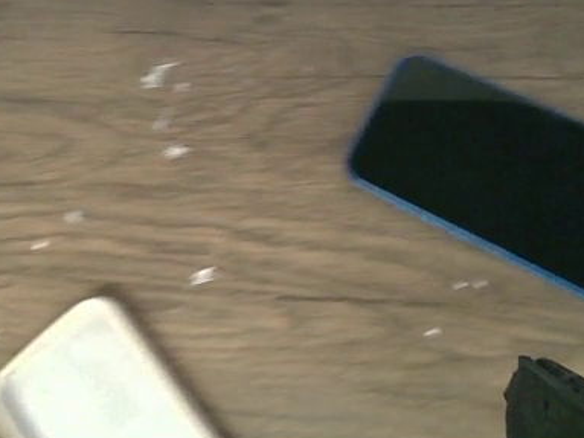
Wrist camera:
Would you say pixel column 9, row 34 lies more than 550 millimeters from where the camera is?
No.
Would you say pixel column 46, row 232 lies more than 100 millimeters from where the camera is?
Yes.
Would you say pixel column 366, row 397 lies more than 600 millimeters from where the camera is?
No.
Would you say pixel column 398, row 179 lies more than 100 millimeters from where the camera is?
Yes.
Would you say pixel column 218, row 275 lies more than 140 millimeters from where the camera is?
Yes.
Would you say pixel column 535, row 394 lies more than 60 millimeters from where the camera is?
Yes.
